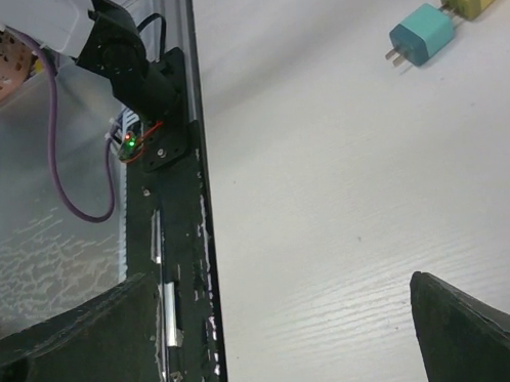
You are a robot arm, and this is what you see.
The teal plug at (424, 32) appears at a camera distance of 41 cm.
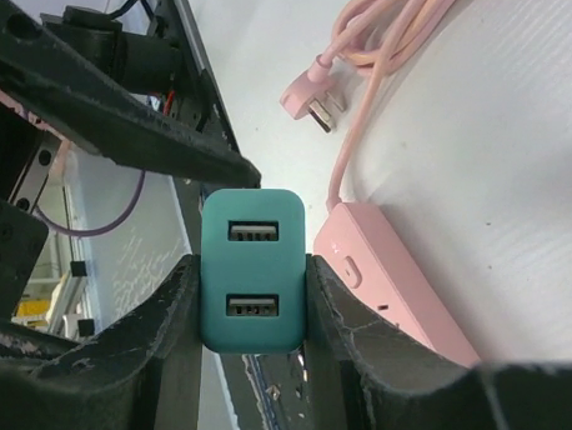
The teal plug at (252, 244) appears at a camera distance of 13 cm.
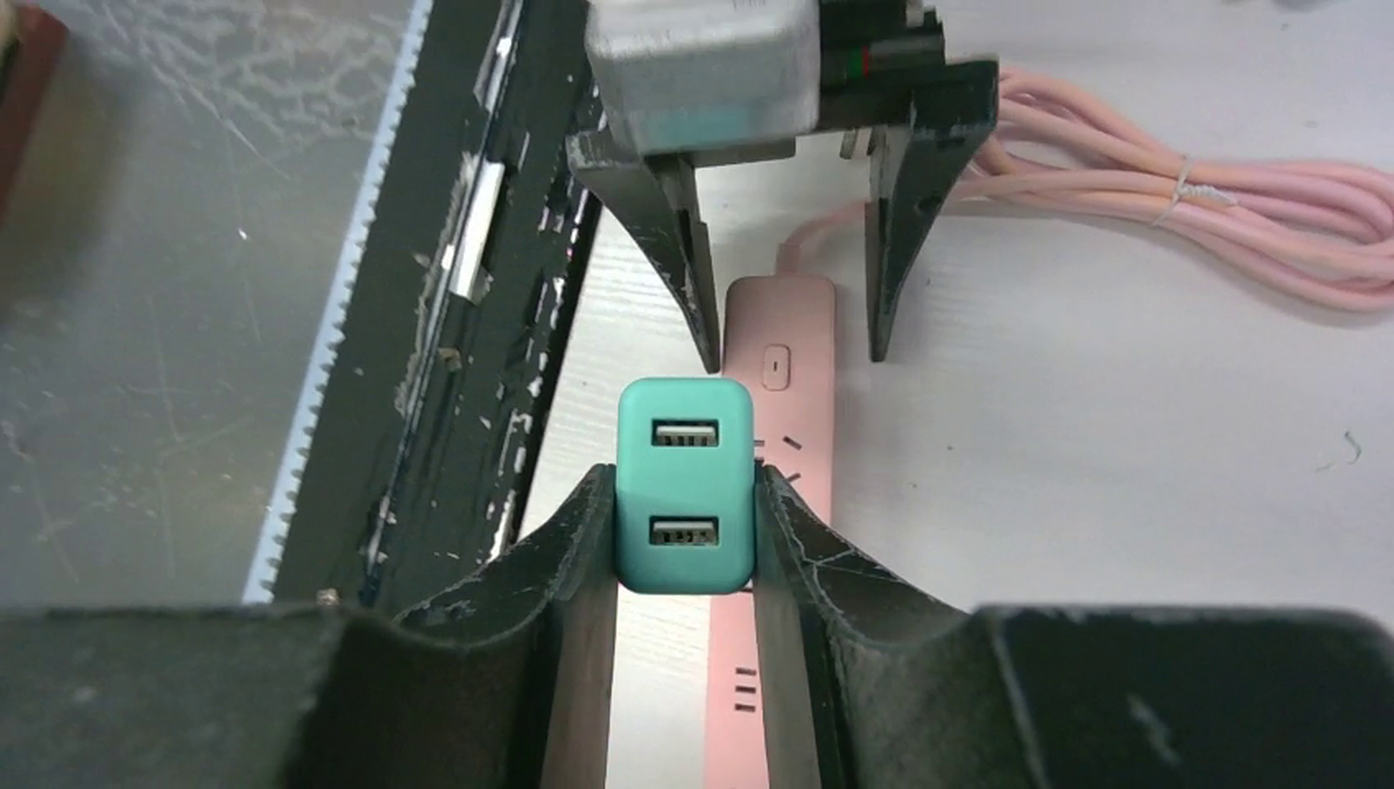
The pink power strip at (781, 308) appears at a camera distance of 28 cm.
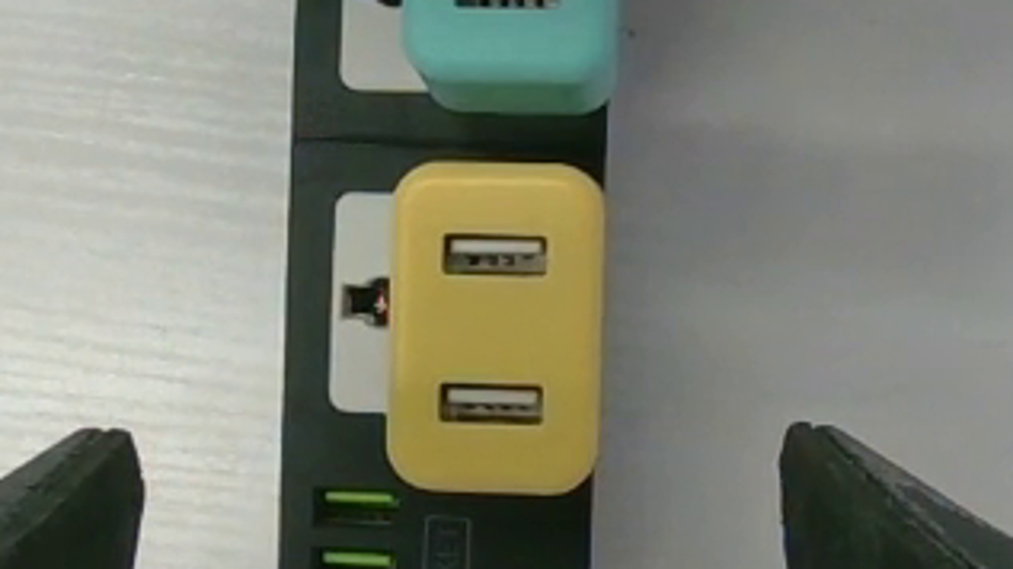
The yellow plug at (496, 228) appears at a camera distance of 17 cm.
